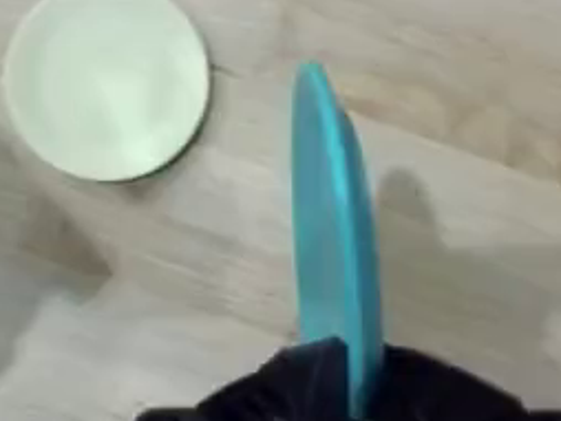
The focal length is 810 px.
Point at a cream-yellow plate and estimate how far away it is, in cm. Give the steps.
Position in the image: (107, 78)
Endpoints: (3, 79), (208, 79)
Size in the image = 208 - 3 = 205 px
Real size ≈ 11.6 cm
Distance = focal length · real size / size in the image = 810 · 11.6 / 205 = 45.8 cm
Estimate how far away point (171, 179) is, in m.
0.47
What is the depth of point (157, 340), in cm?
46.8
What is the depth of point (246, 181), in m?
0.47
